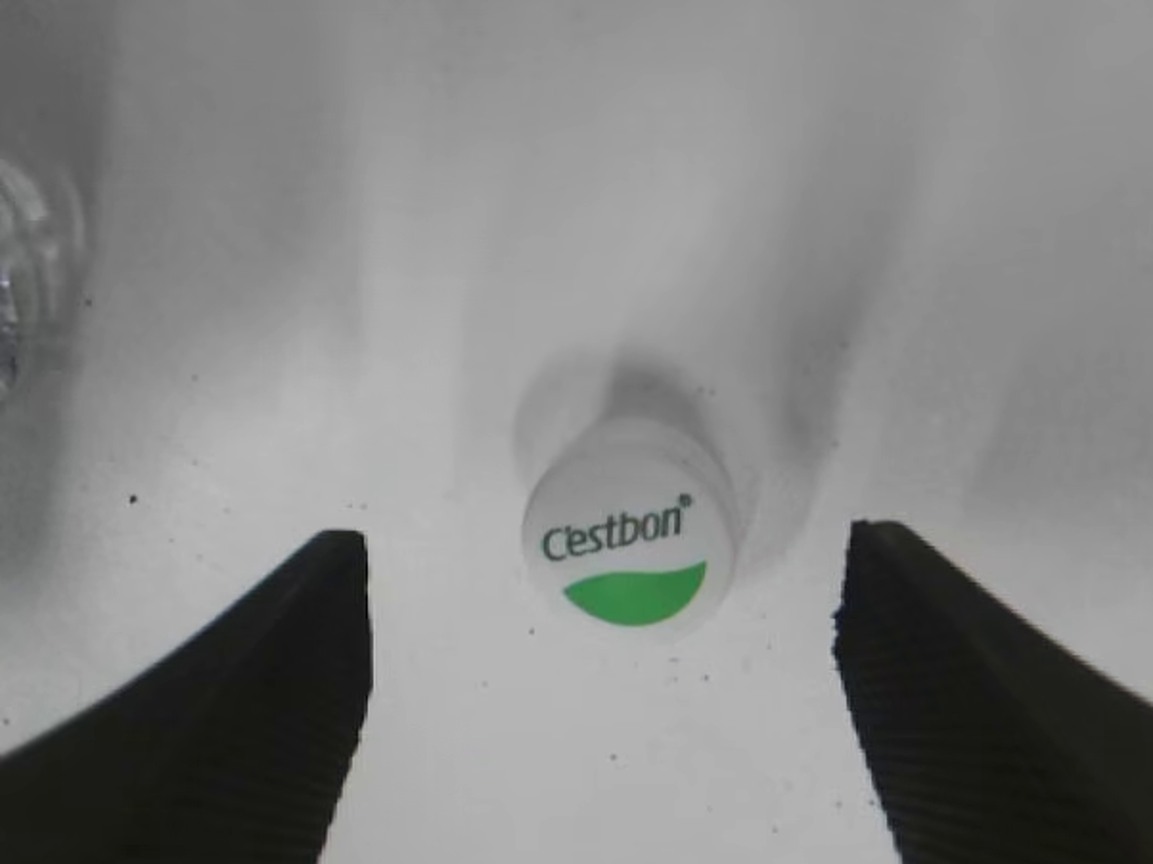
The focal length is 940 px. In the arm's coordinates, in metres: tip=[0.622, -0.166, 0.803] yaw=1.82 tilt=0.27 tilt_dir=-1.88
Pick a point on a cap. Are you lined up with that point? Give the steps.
Cap: at (629, 531)
Where the gripper would land: (623, 564)
Gap right in the picture ~ 0.000 m
Gap up in the picture ~ 0.005 m
Picture right, in the arm's axes = (cos(yaw), sin(yaw)) = (cos(1.82), sin(1.82)) = (-0.247, 0.969)
Picture up, in the arm's axes = (-sin(yaw), cos(yaw)) = (-0.969, -0.247)
Move = gap right * picture right + gap up * picture up = 0.000 * (-0.247, 0.969) + 0.005 * (-0.969, -0.247) = (-0.005, -0.001) m
Target = tip + move = (0.622, -0.166) + (-0.005, -0.001) = (0.617, -0.167) m
Distance to move = sqrt((-0.005)**2 + (-0.001)**2) = 0.005 m
Lined up (within 0.02 m)? 0.005 < 0.02, so yes
